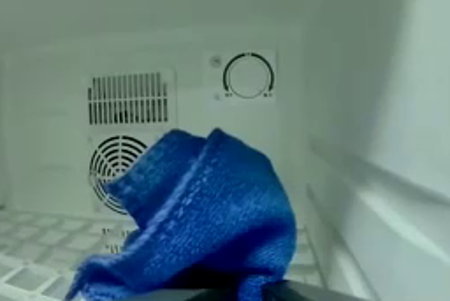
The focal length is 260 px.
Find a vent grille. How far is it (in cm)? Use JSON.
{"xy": [120, 99], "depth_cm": 24.3}
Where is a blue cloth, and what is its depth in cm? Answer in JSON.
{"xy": [206, 203], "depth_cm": 9.3}
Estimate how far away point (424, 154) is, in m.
0.062
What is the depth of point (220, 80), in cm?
23.5
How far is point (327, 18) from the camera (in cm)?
14.4
